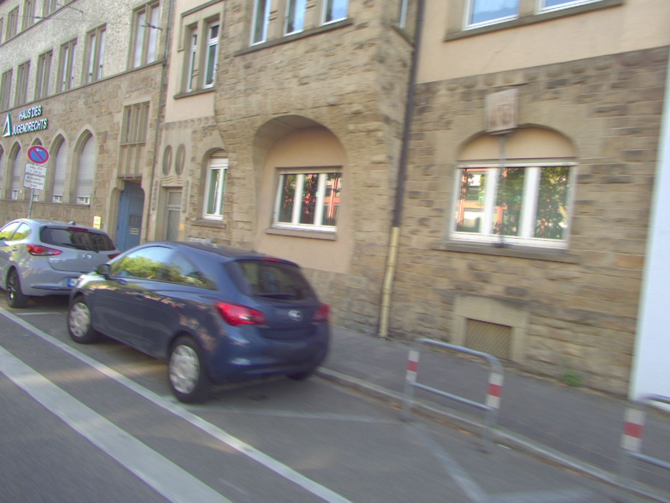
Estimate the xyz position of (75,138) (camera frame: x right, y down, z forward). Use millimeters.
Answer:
(-10490, -4381, 17586)

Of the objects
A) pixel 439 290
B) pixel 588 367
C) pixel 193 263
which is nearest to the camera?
pixel 193 263

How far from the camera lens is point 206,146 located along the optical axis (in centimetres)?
1184

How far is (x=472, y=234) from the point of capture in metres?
7.14

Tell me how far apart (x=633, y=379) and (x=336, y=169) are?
624 cm

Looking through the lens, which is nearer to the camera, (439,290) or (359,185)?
(439,290)

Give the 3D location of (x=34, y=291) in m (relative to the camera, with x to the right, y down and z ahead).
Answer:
(-4.85, 0.63, 7.00)

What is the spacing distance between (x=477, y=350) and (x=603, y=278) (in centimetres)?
217

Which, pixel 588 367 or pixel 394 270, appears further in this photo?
pixel 394 270

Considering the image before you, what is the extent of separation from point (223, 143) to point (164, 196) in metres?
4.38

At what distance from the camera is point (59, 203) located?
59.3ft

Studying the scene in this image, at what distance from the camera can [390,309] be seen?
25.2 ft

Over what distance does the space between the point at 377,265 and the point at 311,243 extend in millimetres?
1734

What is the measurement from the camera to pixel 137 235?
52.9 ft

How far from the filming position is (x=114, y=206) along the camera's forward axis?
605 inches

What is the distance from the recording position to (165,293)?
4371mm

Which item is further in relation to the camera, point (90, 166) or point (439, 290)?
point (90, 166)

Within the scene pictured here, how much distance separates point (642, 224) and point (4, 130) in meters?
28.6

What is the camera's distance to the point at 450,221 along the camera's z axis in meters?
7.36

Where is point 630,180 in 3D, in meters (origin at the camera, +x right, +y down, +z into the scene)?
(4.09, -0.95, 5.51)

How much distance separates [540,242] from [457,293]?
154cm

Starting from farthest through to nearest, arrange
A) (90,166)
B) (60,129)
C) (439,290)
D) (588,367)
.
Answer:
(60,129), (90,166), (439,290), (588,367)

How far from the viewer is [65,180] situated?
17914 mm
